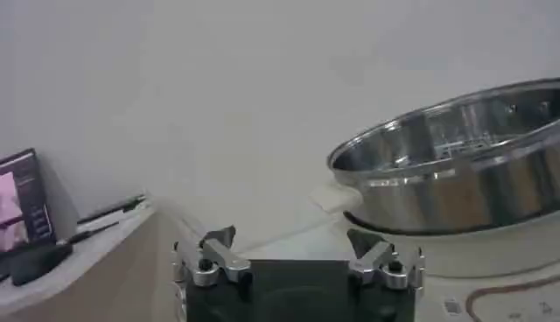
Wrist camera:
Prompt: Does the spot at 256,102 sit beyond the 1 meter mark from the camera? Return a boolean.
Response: False

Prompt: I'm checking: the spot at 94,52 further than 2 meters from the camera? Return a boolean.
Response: False

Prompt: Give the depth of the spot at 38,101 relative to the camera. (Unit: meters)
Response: 0.734

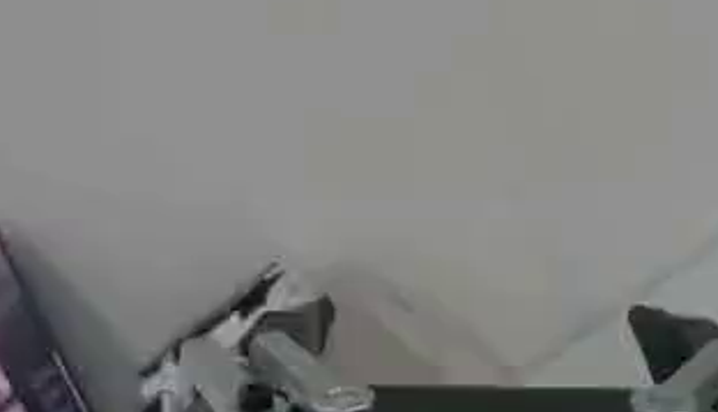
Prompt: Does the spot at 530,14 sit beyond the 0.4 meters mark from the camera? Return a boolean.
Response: True

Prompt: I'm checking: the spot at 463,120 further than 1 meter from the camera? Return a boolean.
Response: False

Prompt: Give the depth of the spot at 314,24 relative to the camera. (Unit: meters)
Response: 0.704

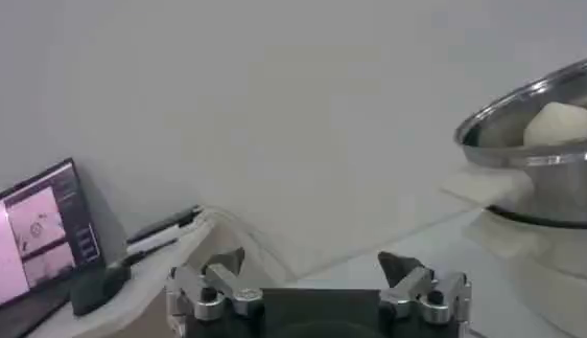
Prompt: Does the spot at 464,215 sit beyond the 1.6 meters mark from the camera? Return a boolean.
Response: False

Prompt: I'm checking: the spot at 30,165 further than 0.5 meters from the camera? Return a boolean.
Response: True

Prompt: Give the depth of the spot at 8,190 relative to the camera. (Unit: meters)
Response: 0.803

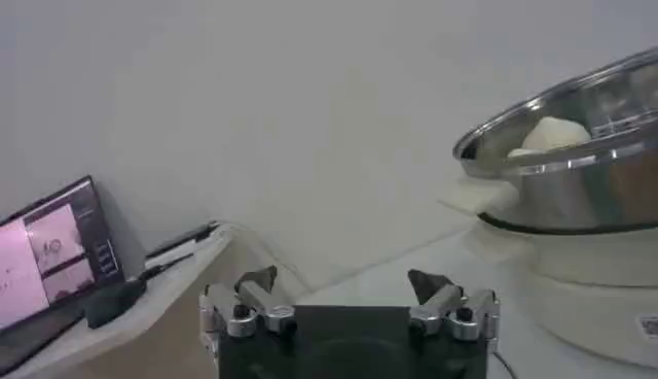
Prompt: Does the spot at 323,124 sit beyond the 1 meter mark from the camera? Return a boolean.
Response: False

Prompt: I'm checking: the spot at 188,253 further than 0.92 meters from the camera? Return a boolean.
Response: False

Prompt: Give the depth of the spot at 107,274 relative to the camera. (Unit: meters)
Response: 0.745

